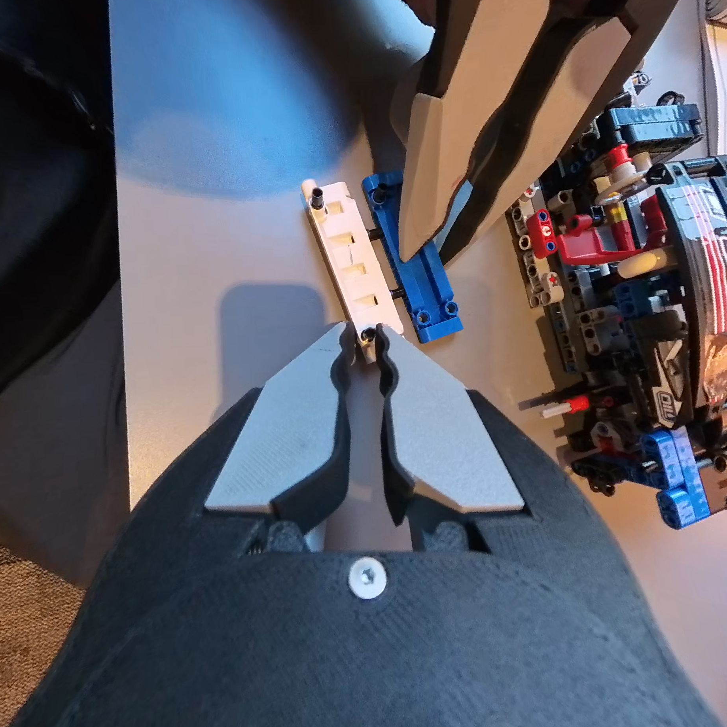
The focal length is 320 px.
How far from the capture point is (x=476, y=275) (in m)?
0.17

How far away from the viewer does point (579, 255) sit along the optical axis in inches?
6.33

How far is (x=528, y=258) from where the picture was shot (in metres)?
0.17

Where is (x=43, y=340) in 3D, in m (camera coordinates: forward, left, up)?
(0.171, 0.170, 0.013)

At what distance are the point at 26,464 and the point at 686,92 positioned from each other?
1.541 ft

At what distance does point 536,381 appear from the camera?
0.18m

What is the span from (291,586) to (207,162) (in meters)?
0.18

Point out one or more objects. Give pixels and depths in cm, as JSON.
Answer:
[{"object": "partly built lego vehicle", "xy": [652, 316], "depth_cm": 12.2}]

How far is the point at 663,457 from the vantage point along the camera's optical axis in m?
0.13

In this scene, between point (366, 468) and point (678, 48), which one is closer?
point (366, 468)

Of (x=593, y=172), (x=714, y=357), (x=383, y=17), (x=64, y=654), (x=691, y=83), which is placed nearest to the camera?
(x=64, y=654)

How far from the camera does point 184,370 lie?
143 mm

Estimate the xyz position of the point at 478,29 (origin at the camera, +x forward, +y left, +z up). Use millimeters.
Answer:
(93, -35, 100)

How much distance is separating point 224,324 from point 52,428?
0.12 m

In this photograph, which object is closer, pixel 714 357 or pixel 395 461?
pixel 395 461

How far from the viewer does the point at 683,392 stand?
0.392 ft

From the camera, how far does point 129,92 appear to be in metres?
0.15

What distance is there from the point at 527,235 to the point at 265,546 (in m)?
0.19
